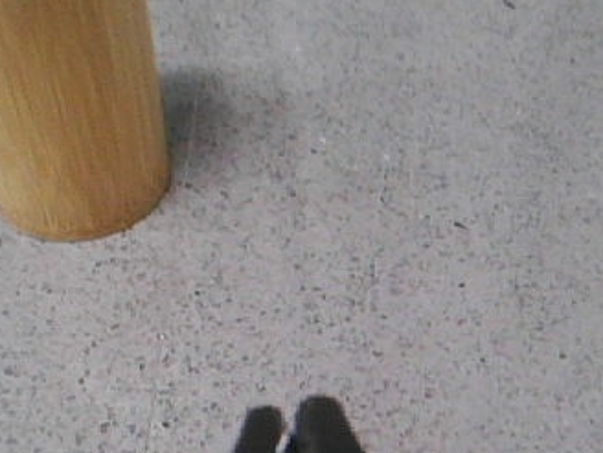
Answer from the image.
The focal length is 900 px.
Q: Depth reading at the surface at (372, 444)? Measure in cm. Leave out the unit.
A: 32.0
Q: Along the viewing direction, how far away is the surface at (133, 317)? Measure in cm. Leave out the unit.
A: 35.8
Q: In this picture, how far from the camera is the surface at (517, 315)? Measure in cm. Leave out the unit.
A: 35.9
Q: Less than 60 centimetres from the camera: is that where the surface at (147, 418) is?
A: Yes
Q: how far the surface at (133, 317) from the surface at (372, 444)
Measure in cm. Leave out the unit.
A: 10.7
